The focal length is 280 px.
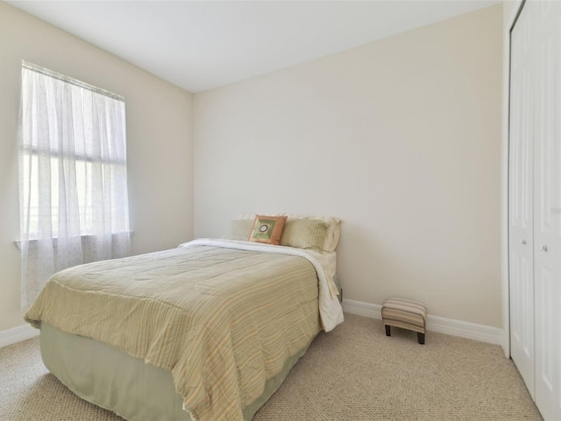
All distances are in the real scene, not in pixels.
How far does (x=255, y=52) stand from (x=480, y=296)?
308cm

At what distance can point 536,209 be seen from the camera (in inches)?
61.0

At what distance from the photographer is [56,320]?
1565 mm

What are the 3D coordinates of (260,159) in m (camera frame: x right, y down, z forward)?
(-0.25, -0.62, 3.39)

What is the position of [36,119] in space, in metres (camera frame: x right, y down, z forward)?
(-2.04, -0.76, 2.24)

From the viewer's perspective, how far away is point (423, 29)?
254 cm

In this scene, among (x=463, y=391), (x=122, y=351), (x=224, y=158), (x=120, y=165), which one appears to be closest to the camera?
(x=122, y=351)

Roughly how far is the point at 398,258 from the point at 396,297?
1.20ft

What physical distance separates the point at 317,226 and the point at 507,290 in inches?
58.4

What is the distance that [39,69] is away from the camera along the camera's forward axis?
2.27m

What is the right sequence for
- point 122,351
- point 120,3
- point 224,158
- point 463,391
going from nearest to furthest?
point 122,351 < point 463,391 < point 120,3 < point 224,158

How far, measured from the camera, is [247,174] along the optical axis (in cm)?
349

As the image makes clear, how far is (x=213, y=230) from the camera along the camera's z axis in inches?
149

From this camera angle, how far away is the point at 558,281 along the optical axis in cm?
128

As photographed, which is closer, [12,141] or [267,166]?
[12,141]

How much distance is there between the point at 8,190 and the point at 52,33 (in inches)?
57.3

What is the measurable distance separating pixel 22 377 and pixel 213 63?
3189 millimetres

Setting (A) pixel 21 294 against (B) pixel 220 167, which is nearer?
(A) pixel 21 294

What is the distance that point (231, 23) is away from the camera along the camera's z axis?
2.44 meters

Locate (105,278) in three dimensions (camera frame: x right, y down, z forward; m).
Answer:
(-1.01, 0.39, 1.55)

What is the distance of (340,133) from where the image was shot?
2.90 meters

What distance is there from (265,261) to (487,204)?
6.06 ft

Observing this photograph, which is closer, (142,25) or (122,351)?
(122,351)
